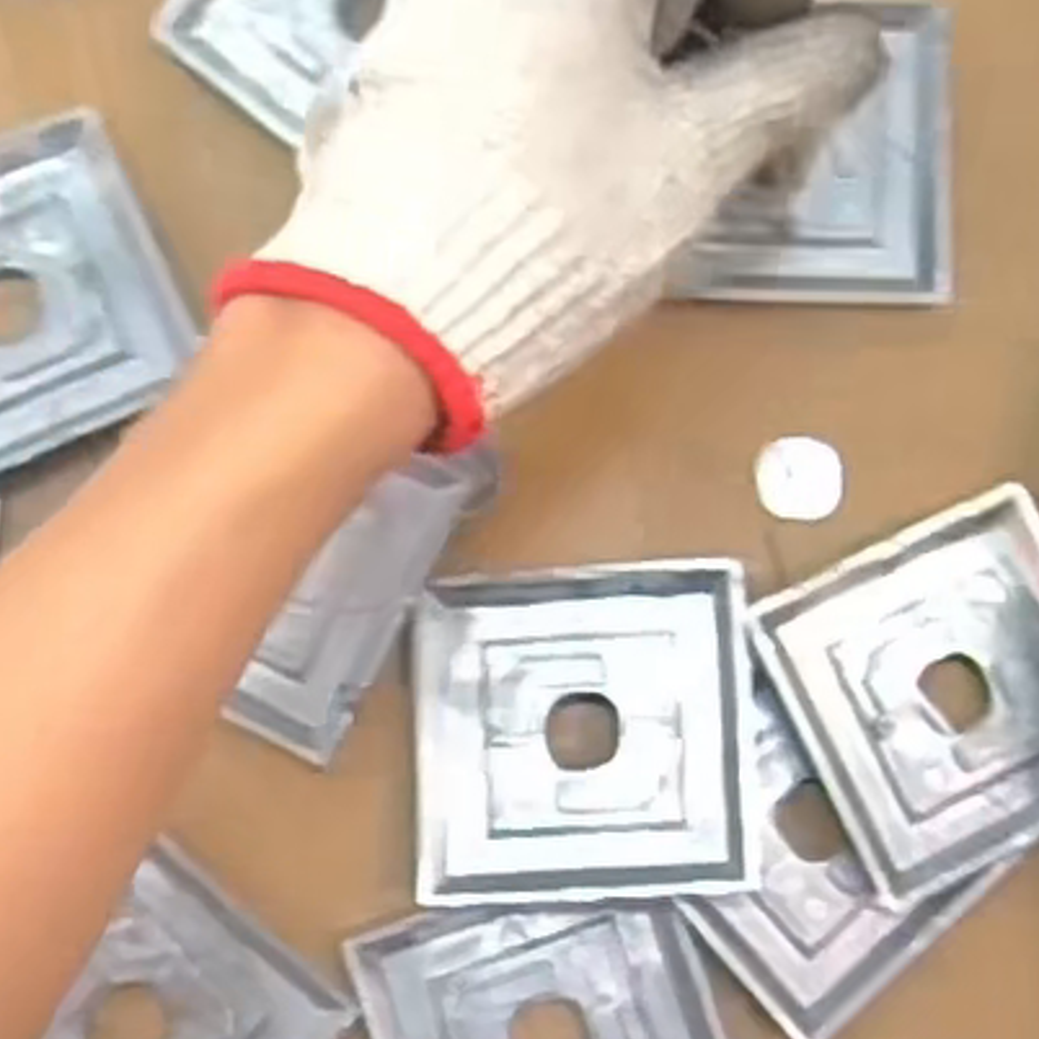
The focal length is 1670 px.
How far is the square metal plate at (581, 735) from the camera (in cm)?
45.0
